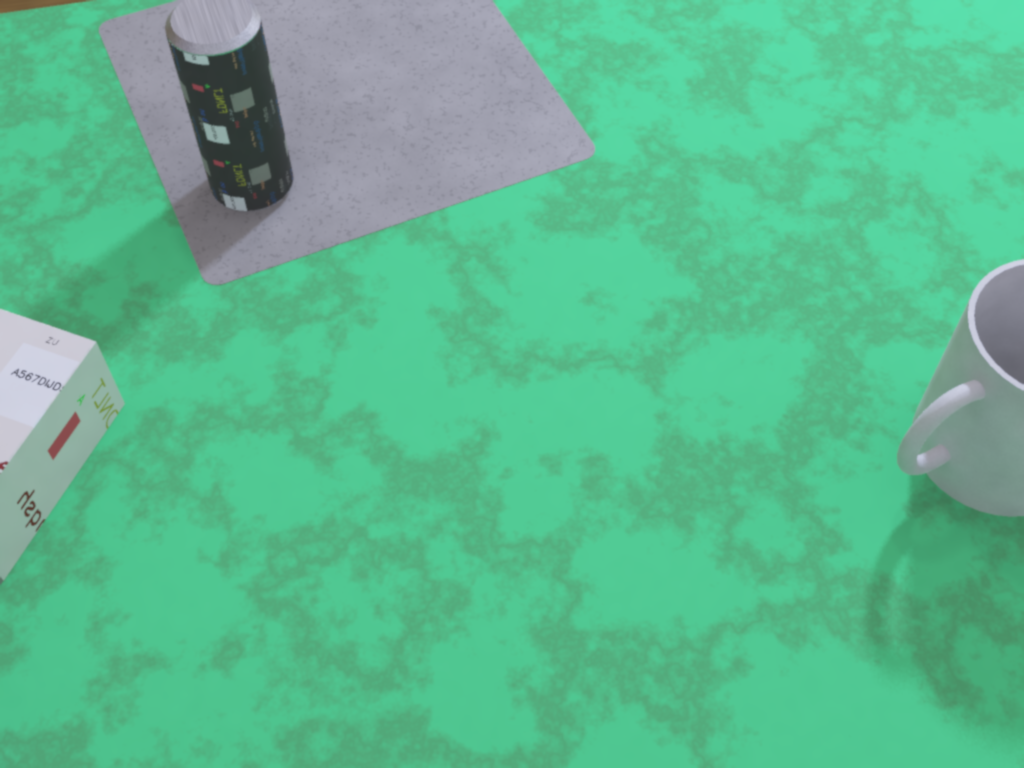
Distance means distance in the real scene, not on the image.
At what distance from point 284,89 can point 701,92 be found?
11.23 inches

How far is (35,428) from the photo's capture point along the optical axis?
2.070ft

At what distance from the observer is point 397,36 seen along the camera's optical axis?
2.907 ft

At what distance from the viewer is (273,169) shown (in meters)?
0.768

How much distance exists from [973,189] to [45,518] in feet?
1.953

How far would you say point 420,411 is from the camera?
2.316 ft

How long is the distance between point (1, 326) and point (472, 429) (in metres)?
0.258

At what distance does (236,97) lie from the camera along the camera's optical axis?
710mm

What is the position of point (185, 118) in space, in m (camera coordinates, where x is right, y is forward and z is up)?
(-0.219, 0.839, 0.178)

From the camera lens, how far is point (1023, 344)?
26.93 inches

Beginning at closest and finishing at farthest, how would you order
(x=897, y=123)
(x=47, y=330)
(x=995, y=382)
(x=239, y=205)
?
(x=995, y=382) < (x=47, y=330) < (x=239, y=205) < (x=897, y=123)

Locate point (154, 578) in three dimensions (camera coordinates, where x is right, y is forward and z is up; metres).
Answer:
(-0.185, 0.647, -0.101)

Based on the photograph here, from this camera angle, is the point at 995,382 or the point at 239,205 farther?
the point at 239,205

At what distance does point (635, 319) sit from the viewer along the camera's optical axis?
74.3 cm

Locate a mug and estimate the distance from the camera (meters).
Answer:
[983,399], 0.610 meters

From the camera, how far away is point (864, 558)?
653mm

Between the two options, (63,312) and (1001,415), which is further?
(63,312)

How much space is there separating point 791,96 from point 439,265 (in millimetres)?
278
